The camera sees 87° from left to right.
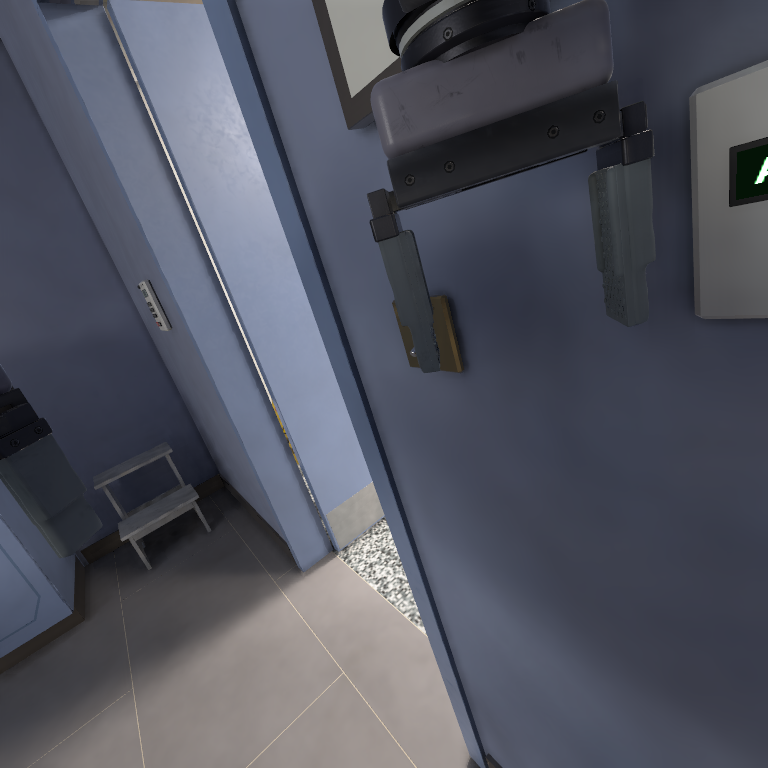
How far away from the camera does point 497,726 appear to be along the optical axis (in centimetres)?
82.5

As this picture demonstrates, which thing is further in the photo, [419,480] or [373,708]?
[373,708]

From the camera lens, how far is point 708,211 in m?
0.214

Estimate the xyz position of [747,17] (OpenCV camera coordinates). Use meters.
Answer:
(0.171, -0.172, 0.189)

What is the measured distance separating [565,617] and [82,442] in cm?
265.5

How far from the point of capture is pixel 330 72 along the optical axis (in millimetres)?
404

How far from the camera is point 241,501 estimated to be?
2432 millimetres

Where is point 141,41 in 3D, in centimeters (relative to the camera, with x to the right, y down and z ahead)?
(-72.7, -102.7, 120.7)

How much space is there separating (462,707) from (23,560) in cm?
189.1

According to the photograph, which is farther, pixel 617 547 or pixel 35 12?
pixel 35 12

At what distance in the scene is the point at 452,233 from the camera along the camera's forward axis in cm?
37.4

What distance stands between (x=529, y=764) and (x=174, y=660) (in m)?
1.387

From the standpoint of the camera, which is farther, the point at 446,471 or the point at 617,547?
the point at 446,471

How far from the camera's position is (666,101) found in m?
0.223

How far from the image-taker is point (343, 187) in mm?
466

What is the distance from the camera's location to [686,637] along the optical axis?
368 mm

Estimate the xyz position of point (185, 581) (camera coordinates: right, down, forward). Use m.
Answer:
(-0.976, 0.971, 1.978)

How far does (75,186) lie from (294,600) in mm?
2393

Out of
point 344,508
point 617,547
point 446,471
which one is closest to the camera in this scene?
point 617,547

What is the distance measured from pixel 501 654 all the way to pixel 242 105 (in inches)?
36.01

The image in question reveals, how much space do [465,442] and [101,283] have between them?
253.8cm

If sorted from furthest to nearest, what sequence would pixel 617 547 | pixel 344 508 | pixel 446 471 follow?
pixel 344 508 > pixel 446 471 > pixel 617 547

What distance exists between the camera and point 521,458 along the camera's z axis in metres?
0.433
